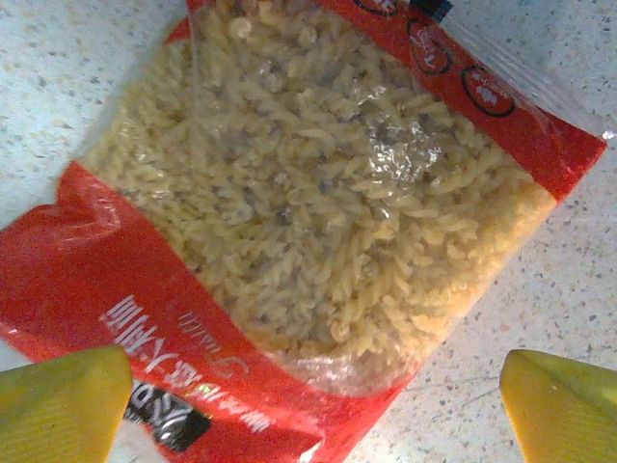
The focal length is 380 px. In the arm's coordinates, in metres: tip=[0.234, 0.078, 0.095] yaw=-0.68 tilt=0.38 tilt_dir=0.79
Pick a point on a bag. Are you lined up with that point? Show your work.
Bag: pixel (339, 177)
Where the gripper would land: (310, 324)
Error right in the picture: about 0.009 m
Error up in the picture: about 0.048 m
Picture right, in the arm's axes = (cos(yaw), sin(yaw)) = (cos(-0.68), sin(-0.68)) = (0.778, -0.629)
Picture up, in the arm's axes = (-sin(yaw), cos(yaw)) = (0.629, 0.778)
Move = error right * picture right + error up * picture up = 0.009 * (0.778, -0.629) + 0.048 * (0.629, 0.778) = (0.037, 0.032) m
Goal = tip + move = (0.234, 0.078) + (0.037, 0.032) = (0.271, 0.110) m
Distance to move = sqrt(0.037^2 + 0.032^2) = 0.049 m
Lined up (within 0.02 m)? 0.049 >= 0.02, so no
